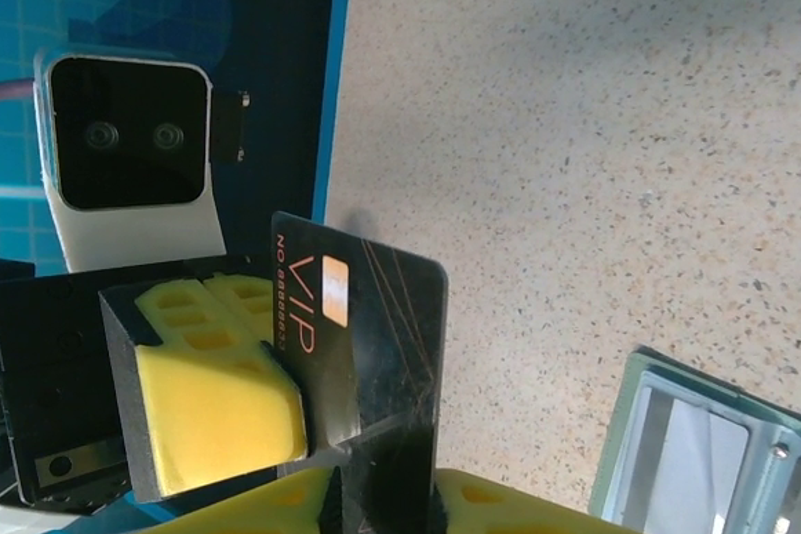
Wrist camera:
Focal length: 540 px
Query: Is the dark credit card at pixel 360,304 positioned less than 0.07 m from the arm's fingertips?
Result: yes
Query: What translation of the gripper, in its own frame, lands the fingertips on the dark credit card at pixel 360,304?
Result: left: 0.003 m, up: 0.032 m, forward: 0.008 m
